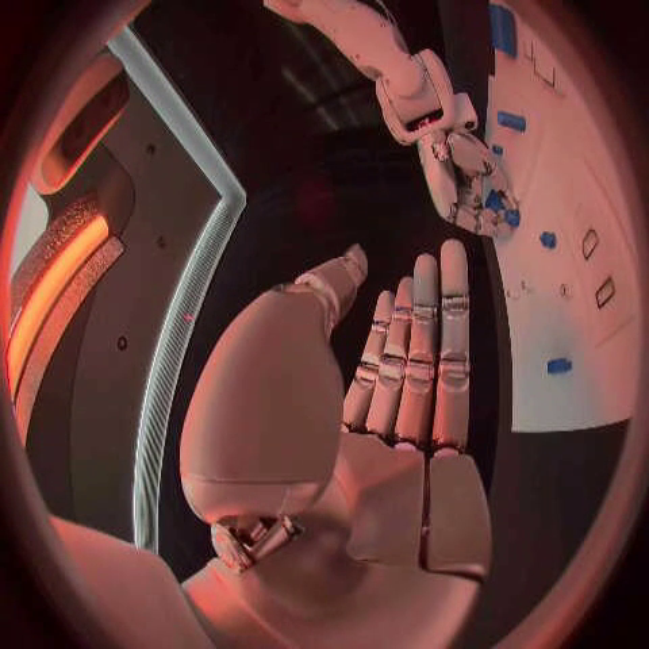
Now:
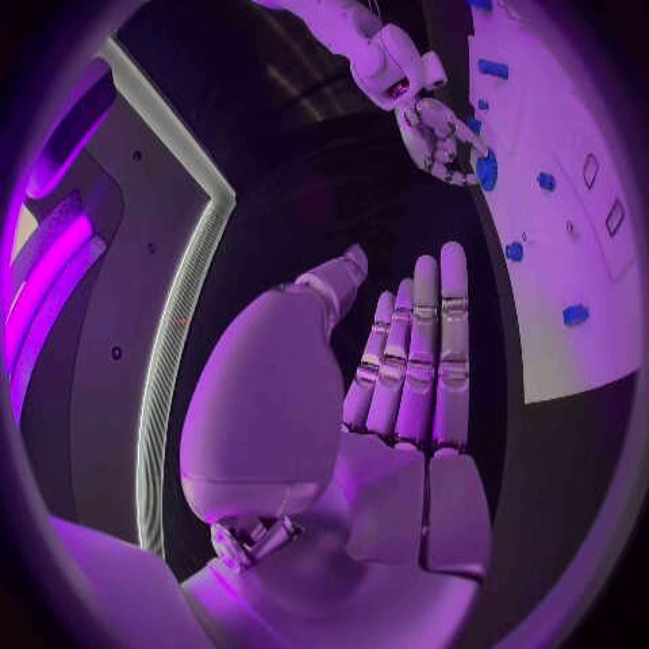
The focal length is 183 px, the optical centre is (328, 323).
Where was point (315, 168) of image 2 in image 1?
[327, 177]
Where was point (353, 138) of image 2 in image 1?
[365, 149]
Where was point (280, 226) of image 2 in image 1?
[290, 232]
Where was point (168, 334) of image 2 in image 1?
[173, 329]
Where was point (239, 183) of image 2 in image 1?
[250, 184]
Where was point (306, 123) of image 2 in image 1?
[319, 131]
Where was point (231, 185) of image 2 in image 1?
[242, 186]
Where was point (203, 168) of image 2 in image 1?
[215, 166]
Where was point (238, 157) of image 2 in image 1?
[250, 158]
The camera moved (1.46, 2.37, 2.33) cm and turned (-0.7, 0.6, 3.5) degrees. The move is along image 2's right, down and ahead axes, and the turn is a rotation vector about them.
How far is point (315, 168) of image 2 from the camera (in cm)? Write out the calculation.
Match in image 1: (327, 177)
Lens distortion: too large to triangulate
Depth by eye ≈ 101.1 cm
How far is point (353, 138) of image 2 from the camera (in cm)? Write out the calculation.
Match in image 1: (365, 149)
Lens distortion: too large to triangulate
Depth by eye ≈ 97.2 cm
